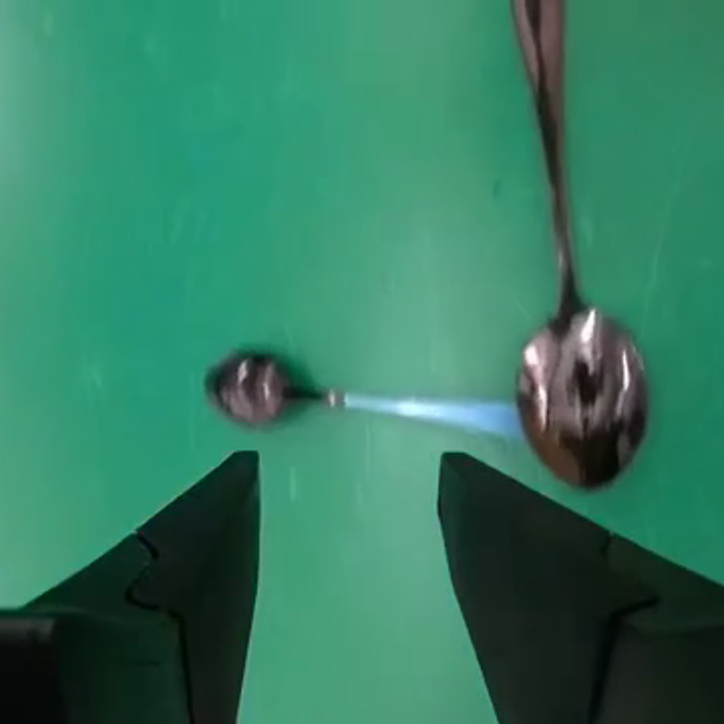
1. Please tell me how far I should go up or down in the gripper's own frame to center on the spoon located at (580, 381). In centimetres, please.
The gripper should go 2.3 centimetres down.
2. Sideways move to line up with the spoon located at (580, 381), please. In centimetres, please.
Around 8.6 centimetres right.
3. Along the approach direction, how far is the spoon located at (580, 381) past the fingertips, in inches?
4.2 inches more.
